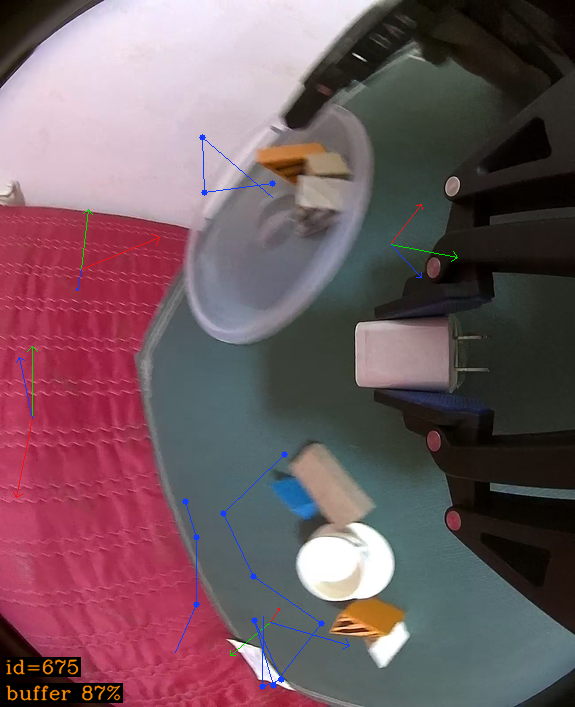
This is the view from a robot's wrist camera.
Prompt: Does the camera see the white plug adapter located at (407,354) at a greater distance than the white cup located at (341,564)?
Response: no

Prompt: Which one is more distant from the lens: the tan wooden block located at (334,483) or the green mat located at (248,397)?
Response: green mat

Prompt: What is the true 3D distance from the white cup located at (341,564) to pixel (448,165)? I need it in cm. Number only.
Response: 25.9

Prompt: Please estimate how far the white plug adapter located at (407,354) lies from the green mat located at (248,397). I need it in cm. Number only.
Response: 17.2

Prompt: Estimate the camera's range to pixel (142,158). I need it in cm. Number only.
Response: 52.7

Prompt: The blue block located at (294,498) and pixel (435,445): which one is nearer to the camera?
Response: pixel (435,445)

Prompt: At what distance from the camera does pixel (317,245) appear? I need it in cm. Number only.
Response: 19.1

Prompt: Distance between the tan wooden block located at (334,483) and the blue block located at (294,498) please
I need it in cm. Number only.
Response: 3.9

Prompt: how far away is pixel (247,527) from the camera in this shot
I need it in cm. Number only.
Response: 23.8

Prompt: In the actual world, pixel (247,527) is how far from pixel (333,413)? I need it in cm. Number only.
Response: 17.6

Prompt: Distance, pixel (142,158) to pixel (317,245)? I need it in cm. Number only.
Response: 76.9

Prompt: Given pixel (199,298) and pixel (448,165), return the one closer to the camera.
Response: pixel (448,165)

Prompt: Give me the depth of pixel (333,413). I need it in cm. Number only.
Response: 17.8

